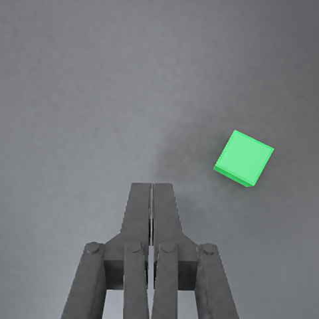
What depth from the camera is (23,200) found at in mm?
173

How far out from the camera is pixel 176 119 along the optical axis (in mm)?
164

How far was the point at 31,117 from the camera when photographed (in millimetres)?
180

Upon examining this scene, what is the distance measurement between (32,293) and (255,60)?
209 millimetres

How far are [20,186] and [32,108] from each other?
0.187 ft

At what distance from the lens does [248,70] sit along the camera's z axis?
6.34 inches

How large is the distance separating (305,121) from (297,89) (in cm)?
2.0

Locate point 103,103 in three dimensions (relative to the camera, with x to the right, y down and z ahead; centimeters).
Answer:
(-3.9, -3.8, 17.3)

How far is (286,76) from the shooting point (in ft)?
0.515

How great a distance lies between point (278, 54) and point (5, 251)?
0.222 meters

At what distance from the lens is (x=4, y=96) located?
0.186m

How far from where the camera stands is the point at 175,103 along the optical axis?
165mm

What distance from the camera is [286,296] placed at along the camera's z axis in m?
0.141

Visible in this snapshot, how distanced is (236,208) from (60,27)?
7.04 inches

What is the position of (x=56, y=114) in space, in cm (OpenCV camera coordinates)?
(-7.4, -3.3, 17.8)

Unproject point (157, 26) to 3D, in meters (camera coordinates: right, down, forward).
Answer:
(-0.001, -0.093, 0.175)

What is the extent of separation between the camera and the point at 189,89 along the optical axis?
165 millimetres
